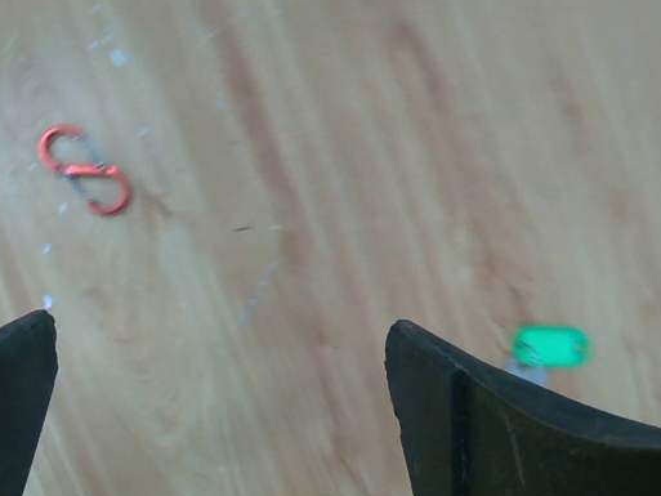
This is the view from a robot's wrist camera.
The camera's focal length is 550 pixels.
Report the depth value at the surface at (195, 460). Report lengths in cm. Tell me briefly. From the viewpoint of this photo, the surface at (195, 460) is 27.3cm away.
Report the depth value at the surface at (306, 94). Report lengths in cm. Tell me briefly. From the viewpoint of this photo, the surface at (306, 94) is 29.3cm away.
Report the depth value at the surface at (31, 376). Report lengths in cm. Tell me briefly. From the viewpoint of this photo, the surface at (31, 376) is 11.9cm away.
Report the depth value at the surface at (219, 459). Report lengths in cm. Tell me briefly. From the viewpoint of this photo, the surface at (219, 459) is 27.7cm away.
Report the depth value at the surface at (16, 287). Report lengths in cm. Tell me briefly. From the viewpoint of this photo, the surface at (16, 287) is 24.7cm away.
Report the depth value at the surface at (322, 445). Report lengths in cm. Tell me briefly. From the viewpoint of this photo, the surface at (322, 445) is 29.4cm away.
